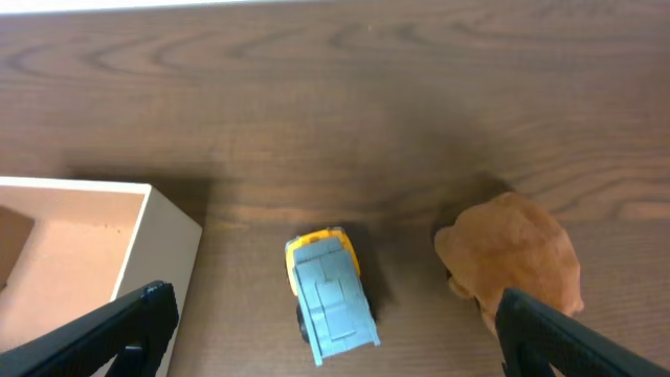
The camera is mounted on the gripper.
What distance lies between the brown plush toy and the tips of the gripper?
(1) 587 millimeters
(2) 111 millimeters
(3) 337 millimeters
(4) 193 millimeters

4

